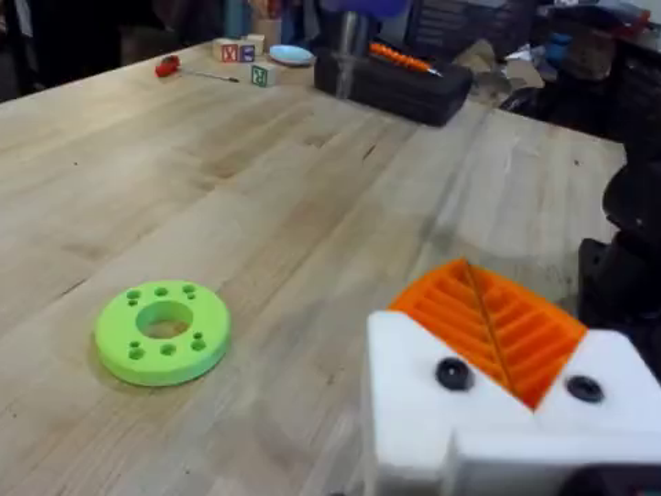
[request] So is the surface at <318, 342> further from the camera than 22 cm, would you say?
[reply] yes
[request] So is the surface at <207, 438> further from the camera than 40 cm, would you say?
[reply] no
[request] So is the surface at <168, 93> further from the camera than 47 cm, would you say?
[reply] yes
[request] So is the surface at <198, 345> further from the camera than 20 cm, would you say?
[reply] yes
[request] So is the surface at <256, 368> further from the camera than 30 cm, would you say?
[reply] yes
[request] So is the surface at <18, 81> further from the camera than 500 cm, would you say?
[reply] no
